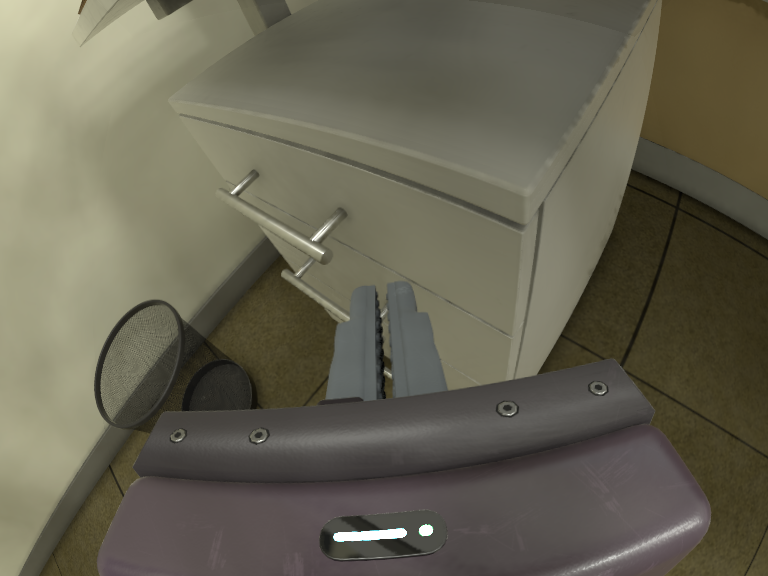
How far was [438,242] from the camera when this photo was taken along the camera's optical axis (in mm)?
217

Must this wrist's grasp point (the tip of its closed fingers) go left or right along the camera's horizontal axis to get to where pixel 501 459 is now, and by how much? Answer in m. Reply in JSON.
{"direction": "right", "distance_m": 0.021}

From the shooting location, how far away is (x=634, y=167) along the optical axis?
2.740ft

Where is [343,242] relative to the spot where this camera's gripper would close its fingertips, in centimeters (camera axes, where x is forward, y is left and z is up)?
(17.2, 3.7, 4.8)

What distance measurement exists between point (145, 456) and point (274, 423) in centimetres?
3.2

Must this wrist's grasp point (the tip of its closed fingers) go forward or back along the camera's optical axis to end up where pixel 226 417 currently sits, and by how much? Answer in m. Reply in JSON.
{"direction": "back", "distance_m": 0.089}

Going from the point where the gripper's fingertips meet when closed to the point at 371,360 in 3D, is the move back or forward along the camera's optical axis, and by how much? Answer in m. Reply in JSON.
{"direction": "back", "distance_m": 0.053}

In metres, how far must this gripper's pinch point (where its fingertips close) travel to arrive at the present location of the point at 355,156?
0.09

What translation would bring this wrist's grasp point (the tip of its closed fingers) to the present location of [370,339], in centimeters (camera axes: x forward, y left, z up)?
(-4.2, 0.4, -1.0)

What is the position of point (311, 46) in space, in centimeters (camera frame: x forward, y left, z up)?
(28.9, 6.7, 22.3)

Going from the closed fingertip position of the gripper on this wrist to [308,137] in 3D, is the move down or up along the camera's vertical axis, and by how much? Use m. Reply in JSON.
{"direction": "up", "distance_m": 0.101}

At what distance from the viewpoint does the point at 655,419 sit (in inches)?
21.44

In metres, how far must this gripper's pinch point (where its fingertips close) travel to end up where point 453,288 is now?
0.10

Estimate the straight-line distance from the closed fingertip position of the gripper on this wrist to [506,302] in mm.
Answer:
92

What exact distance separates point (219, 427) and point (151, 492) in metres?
0.02

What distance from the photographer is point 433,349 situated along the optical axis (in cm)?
11.1

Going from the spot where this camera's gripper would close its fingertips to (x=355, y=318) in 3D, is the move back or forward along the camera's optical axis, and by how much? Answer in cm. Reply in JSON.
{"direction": "back", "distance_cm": 3.0}

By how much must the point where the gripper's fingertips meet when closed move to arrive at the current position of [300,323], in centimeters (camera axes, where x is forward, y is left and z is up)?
(70.5, 19.9, -7.8)

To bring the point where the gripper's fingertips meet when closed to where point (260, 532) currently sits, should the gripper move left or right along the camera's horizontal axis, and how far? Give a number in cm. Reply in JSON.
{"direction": "left", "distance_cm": 2.0}

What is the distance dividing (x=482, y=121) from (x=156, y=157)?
0.71 m
